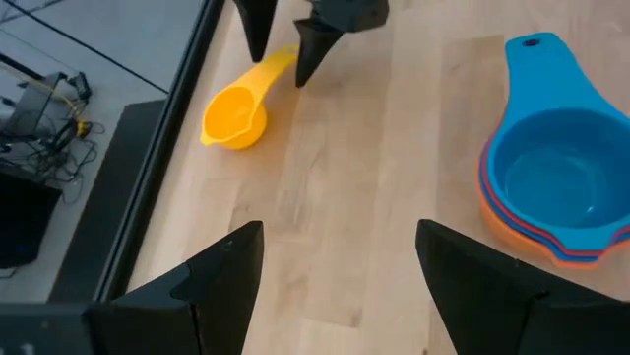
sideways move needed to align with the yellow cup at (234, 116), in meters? Should be 0.098 m left.
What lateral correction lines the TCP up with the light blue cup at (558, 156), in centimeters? It comes to 13.5 cm right.
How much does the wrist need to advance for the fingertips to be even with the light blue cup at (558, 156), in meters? Roughly 0.088 m.
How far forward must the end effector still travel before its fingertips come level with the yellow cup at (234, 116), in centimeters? That'd be 24.1 cm.
